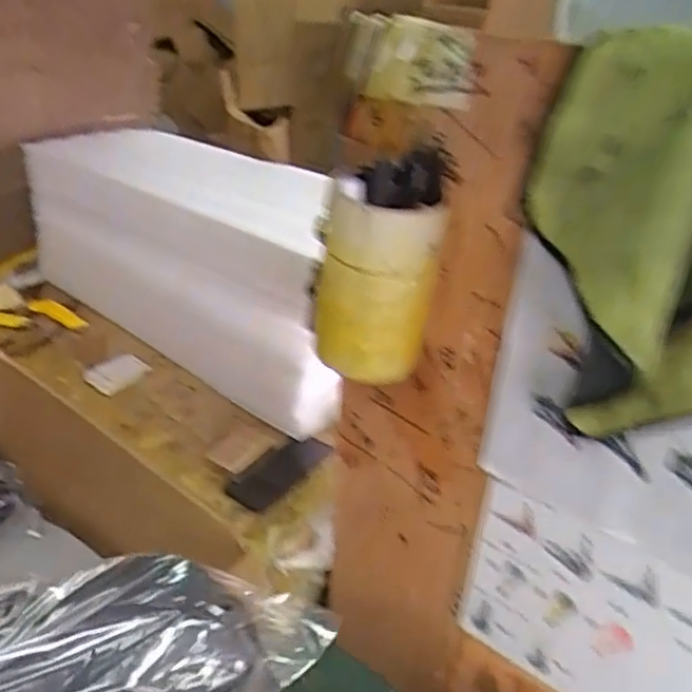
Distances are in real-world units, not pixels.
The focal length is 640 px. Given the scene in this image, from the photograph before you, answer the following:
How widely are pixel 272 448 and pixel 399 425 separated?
43.3cm

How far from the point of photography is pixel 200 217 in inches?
38.08

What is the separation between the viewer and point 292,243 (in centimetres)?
86.6

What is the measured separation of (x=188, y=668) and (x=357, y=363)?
0.744 feet

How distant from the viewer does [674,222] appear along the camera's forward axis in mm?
341

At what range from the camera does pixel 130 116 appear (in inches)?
54.84

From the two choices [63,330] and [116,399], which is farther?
[63,330]

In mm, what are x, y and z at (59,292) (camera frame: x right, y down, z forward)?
(-602, -112, 1350)

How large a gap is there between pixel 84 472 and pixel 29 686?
0.570 metres

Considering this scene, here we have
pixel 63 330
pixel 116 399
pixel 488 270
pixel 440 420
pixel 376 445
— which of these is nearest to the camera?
pixel 488 270

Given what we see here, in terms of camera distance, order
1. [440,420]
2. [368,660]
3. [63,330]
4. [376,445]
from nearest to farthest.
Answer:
[440,420], [376,445], [368,660], [63,330]

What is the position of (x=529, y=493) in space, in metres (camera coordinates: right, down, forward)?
(0.146, 0.118, 0.514)

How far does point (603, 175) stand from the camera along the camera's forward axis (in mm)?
379

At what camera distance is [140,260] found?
1134 millimetres

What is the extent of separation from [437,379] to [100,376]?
749 mm

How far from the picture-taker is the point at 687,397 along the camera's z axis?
398mm

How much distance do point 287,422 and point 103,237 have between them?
0.485 metres

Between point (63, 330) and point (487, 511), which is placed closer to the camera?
point (487, 511)

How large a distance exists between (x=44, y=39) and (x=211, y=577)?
1334 millimetres

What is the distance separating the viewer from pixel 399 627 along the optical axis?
693mm

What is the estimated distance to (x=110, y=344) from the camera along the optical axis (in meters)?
1.184

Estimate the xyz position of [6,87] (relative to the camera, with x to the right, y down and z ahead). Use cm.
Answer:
(-68.2, -52.1, 129.3)

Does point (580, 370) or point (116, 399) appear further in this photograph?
point (116, 399)
